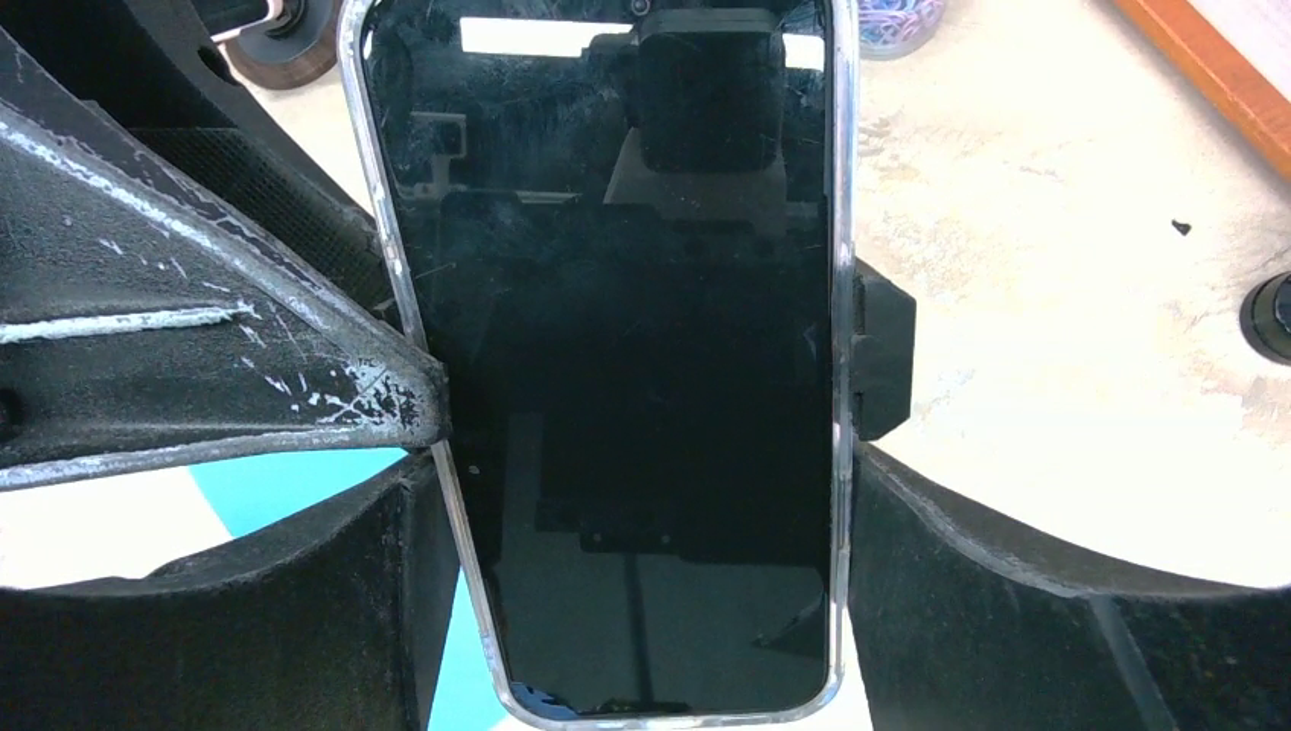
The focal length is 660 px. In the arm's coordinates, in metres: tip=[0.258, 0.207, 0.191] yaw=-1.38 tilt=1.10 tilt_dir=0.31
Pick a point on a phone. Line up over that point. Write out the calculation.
Phone: pixel (606, 137)
Spot straight below the gripper: (650, 443)
Gap right in the image ≈ 0.008 m (as if seen from straight overhead; perspective puts the point's pixel left of the landing spot)
Gap up in the image ≈ 0.039 m
Image right, in the arm's axes = (cos(yaw), sin(yaw)) = (cos(-1.38), sin(-1.38)) = (0.190, -0.982)
Image up, in the arm's axes = (-sin(yaw), cos(yaw)) = (0.982, 0.190)
Move = gap right × image right + gap up × image up = 0.008 × (0.190, -0.982) + 0.039 × (0.982, 0.190) = (0.040, 0.000) m
Target = tip + move = (0.258, 0.207) + (0.040, 0.000) = (0.298, 0.207) m
Length of the move = √(0.040² + 0.000²) = 0.040 m
Lined up already (within 0.02 m)? 0.040 ≥ 0.02, so no
